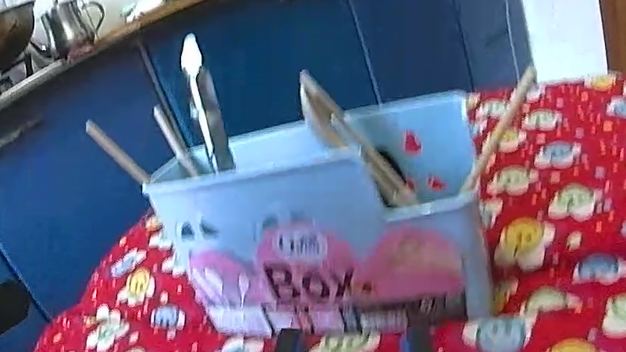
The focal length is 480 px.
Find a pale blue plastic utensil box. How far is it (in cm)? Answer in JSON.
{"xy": [289, 237], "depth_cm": 25.2}
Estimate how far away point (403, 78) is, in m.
1.151
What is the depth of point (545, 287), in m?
0.277
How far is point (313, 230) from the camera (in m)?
0.245
